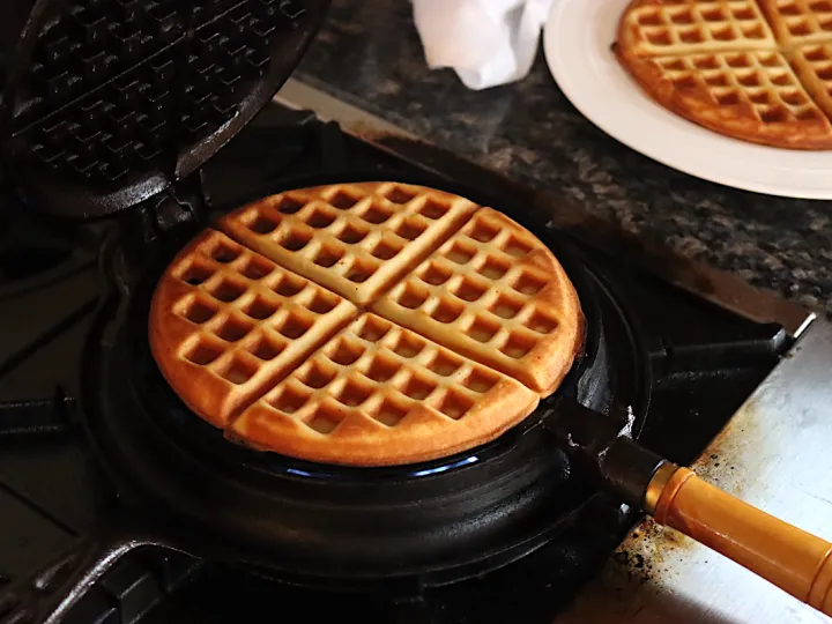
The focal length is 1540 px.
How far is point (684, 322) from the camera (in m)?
0.74
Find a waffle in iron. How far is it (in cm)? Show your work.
Pixel: (369, 332)
Opposite edges: (150, 325), (580, 321)
Apparent size = sqrt((580 - 150)**2 + (325 - 321)**2) = 430 px
Real size ~ 18.5 cm
Depth = focal length * real size / apparent size = 1540 * 18.5 / 430 = 66.3 cm
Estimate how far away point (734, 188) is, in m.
0.80
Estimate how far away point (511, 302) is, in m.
0.67
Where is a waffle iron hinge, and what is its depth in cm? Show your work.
Pixel: (175, 209)
Opposite edges: (141, 232), (205, 188)
Apparent size = sqrt((205 - 141)**2 + (232 - 188)**2) = 78 px
Real size ~ 3.5 cm
Depth = focal length * real size / apparent size = 1540 * 3.5 / 78 = 69.1 cm
